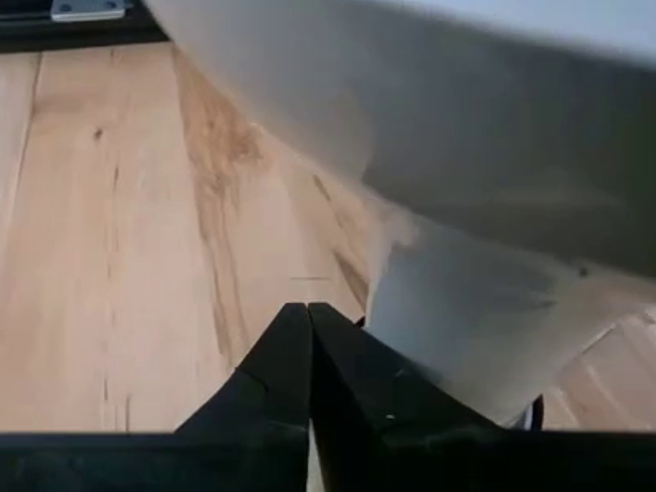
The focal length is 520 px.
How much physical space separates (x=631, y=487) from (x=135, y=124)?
0.297 meters

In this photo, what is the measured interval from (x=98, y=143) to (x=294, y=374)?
24.8 centimetres

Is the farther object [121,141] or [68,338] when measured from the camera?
[121,141]

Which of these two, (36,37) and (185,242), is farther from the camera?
(36,37)

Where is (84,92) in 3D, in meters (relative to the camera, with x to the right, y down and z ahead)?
(-0.153, -0.097, 0.308)

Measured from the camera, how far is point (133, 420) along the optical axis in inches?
6.82

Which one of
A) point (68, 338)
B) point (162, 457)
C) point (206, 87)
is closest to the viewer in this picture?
point (162, 457)

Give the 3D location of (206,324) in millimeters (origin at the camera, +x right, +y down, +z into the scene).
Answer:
(-49, 31, 203)

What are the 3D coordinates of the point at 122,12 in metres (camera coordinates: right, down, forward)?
(-0.139, -0.159, 0.335)

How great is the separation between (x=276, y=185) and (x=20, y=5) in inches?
9.91

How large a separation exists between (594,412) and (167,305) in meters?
0.164

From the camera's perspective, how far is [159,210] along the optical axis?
0.244m

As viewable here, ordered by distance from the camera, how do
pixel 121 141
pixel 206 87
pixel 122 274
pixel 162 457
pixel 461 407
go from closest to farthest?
1. pixel 162 457
2. pixel 461 407
3. pixel 122 274
4. pixel 121 141
5. pixel 206 87

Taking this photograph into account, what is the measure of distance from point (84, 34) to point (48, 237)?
0.194m

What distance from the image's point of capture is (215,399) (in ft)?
0.212

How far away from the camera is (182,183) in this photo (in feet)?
0.849

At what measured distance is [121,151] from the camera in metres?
0.272

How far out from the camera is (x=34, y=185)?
247mm

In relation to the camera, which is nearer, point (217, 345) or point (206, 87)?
point (217, 345)

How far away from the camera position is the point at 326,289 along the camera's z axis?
222 millimetres

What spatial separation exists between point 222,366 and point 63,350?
6.1 cm

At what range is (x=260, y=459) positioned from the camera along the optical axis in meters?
0.035

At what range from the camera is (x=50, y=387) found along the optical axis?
0.177 metres
